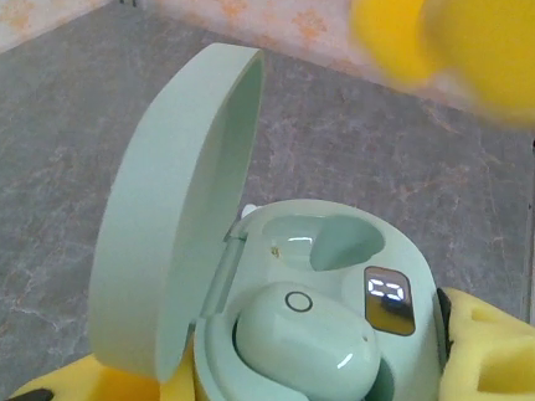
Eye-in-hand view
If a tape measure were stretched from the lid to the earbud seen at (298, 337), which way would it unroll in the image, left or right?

Right

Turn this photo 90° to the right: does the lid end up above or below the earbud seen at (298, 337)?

Above

